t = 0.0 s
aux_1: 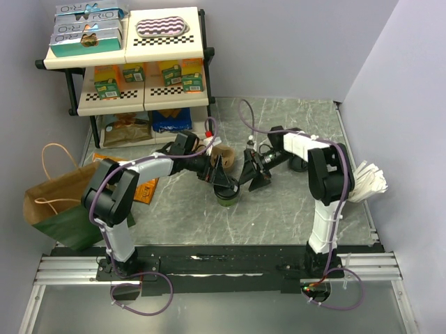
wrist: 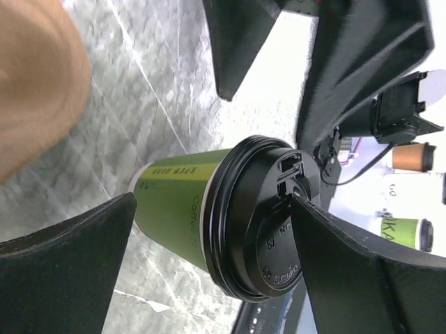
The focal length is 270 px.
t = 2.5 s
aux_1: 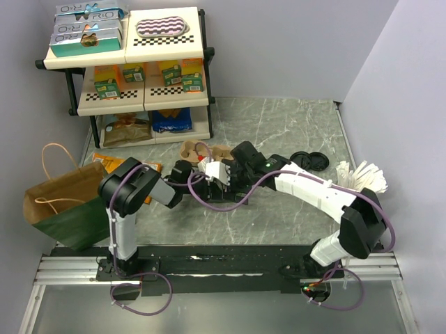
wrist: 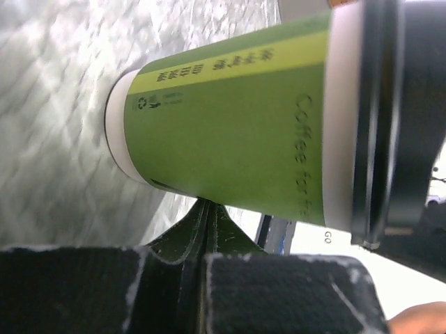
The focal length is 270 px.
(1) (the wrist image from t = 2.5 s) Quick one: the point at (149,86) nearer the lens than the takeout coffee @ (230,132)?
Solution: no
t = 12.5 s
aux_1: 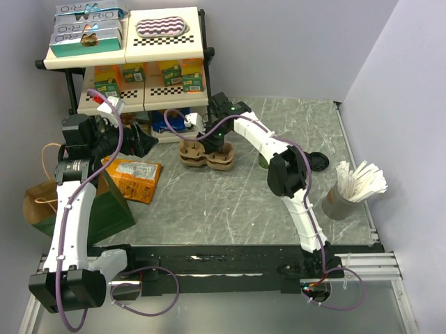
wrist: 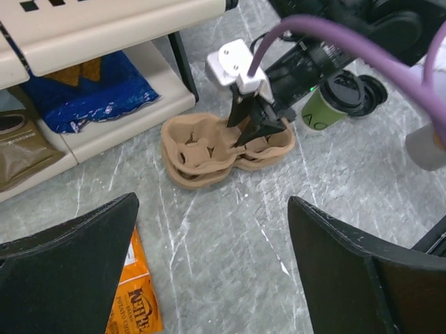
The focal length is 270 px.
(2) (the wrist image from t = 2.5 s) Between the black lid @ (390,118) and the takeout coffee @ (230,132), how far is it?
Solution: approx. 4.3cm
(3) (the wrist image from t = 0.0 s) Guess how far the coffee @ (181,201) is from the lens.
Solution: approx. 14.3cm
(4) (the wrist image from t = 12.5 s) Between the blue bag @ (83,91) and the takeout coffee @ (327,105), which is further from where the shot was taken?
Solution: the takeout coffee
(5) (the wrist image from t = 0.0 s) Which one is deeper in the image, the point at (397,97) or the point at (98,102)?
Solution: the point at (397,97)
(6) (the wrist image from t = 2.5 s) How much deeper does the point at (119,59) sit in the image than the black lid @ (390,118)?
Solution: approx. 6.9cm
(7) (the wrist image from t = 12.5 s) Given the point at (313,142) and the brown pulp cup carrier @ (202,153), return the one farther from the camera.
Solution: the point at (313,142)
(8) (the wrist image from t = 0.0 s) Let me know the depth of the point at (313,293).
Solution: approx. 11.2cm
